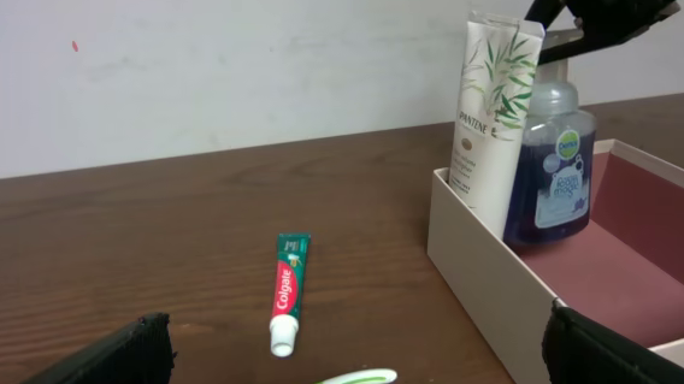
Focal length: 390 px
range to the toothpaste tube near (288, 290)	0.319 m
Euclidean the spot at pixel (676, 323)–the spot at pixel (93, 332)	0.457 m
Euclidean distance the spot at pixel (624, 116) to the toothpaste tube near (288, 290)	0.652 m
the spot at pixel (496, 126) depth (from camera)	0.264 m
